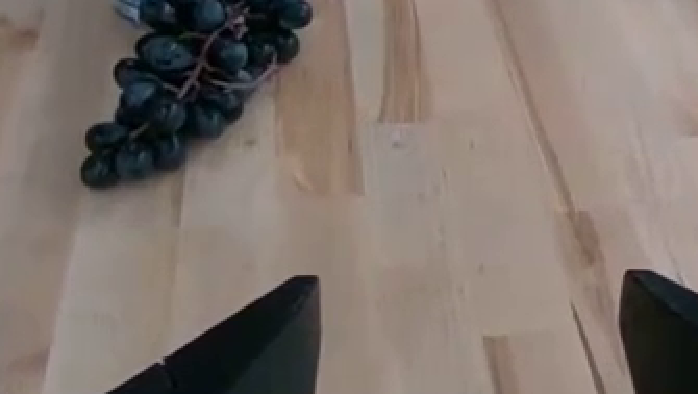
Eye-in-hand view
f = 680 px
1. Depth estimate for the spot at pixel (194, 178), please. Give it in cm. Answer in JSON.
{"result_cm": 34.2}
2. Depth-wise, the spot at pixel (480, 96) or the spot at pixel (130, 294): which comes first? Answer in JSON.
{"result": "spot at pixel (130, 294)"}
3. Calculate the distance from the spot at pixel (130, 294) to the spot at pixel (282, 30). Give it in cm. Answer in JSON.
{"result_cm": 16.8}
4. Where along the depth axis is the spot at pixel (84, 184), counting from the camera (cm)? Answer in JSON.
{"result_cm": 33.9}
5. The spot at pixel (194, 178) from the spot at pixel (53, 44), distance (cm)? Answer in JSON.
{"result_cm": 13.3}
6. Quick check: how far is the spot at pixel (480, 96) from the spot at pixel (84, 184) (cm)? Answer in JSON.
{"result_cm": 21.0}
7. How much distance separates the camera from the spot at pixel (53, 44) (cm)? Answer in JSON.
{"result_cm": 40.1}
